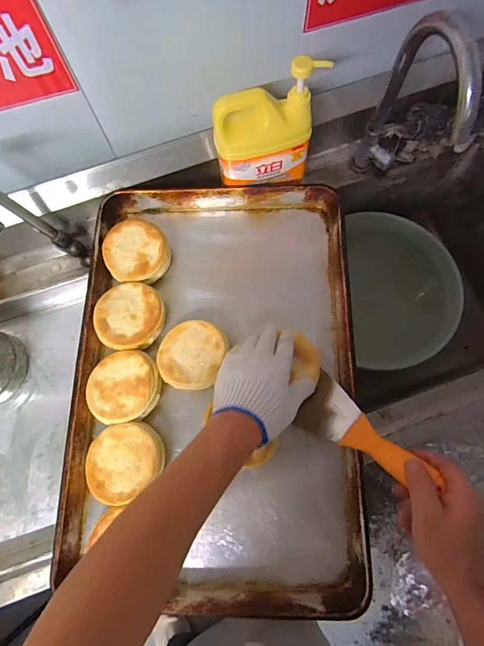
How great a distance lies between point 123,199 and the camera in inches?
25.15

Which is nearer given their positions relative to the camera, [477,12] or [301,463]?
[301,463]

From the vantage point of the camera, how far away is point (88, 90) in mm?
534

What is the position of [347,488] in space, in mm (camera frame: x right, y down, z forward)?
(149, 232, 504)

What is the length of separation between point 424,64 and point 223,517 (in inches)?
31.64

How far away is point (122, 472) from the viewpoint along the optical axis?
49.9cm

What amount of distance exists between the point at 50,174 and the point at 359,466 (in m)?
0.684

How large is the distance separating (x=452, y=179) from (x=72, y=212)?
32.40 inches

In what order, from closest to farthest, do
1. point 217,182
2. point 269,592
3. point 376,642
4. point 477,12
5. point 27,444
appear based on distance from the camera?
point 269,592 → point 27,444 → point 217,182 → point 477,12 → point 376,642

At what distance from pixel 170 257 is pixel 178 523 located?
409 millimetres

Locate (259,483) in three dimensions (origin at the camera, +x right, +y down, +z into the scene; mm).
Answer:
(25, 233, 522)

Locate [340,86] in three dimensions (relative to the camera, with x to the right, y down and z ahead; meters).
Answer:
(0.184, -0.441, 0.672)

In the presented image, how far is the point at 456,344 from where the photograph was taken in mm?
862

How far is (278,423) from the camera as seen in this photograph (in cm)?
42.6

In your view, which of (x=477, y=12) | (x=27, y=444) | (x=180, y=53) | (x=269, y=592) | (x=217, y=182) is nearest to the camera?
(x=269, y=592)

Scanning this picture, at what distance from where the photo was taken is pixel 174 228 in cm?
64.6

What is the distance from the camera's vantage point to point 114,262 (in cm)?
58.8

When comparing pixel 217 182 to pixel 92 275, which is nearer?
pixel 92 275

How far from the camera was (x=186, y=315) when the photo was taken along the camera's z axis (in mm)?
597

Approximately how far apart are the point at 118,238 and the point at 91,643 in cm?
50.9

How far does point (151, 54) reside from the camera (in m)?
0.526

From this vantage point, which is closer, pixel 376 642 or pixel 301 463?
pixel 301 463

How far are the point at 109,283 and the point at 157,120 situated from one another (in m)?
0.297
